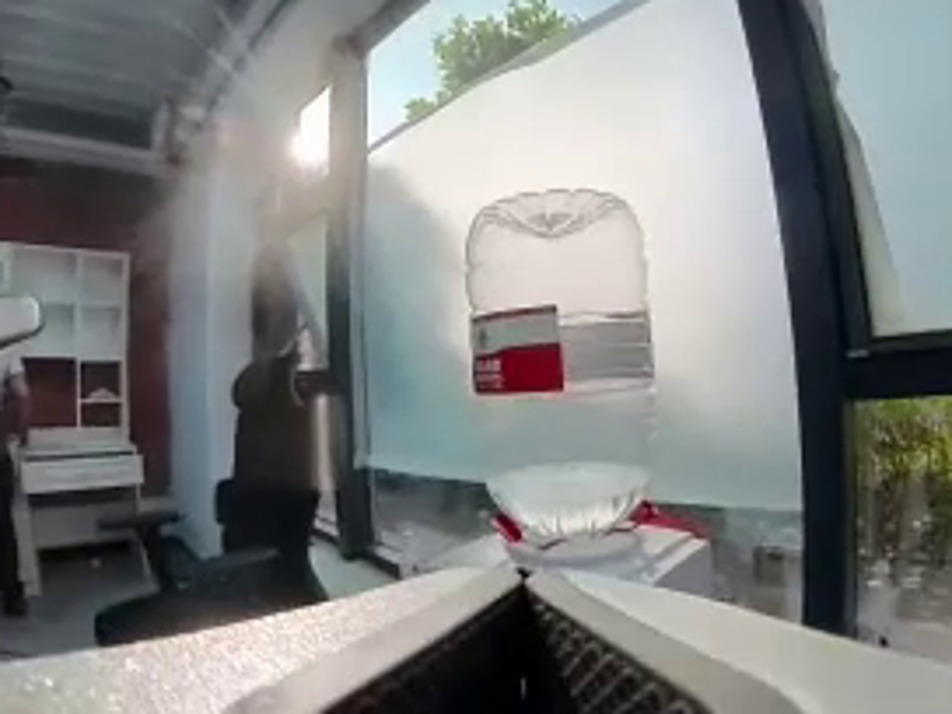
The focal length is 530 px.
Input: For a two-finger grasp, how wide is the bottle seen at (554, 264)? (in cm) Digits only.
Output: 22
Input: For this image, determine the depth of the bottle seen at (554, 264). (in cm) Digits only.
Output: 61
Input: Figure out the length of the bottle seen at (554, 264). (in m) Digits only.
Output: 0.41
